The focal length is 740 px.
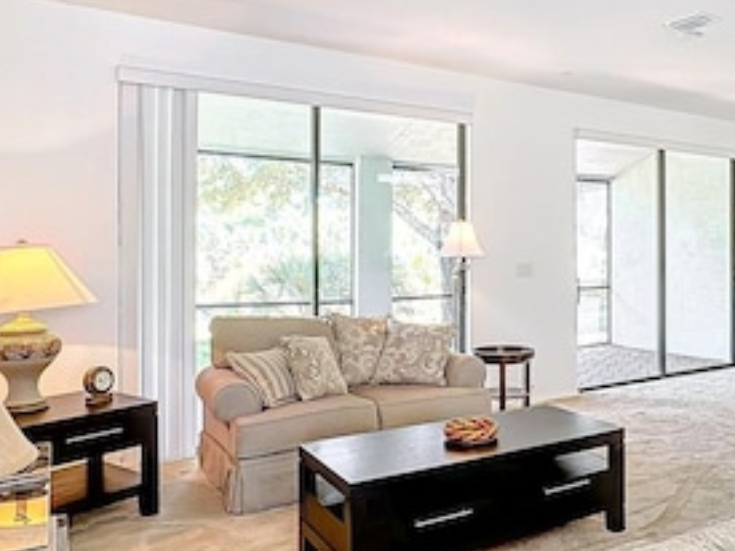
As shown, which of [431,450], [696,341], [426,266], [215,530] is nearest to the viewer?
[431,450]

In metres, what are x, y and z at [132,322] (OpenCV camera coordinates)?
(-1.28, 0.26, 4.87)

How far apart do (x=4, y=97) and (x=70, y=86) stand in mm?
319

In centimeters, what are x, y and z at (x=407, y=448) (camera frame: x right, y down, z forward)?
(20, 73, 322)

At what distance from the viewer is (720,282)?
7389 mm

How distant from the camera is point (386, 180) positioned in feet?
18.7

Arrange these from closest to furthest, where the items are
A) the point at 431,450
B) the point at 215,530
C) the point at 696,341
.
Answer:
the point at 431,450
the point at 215,530
the point at 696,341

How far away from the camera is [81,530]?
3864 mm

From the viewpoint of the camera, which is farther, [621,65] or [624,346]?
[624,346]

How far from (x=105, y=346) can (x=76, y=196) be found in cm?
87

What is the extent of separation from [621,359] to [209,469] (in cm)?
476

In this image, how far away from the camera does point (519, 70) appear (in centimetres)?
546

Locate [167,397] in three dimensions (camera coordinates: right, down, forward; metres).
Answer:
(-1.11, 0.72, 4.92)

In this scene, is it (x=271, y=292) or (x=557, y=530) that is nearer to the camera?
(x=557, y=530)

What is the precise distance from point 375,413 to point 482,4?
2295mm

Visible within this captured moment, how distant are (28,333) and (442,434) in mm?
2020

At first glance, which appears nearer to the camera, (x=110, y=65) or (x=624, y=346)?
(x=110, y=65)

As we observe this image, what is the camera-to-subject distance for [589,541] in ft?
10.5

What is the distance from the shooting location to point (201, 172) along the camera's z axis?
515cm

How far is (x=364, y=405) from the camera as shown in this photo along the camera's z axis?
4117 mm

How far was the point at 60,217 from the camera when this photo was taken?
15.5 ft

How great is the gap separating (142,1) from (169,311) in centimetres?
177

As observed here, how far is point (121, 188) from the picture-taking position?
15.8 ft
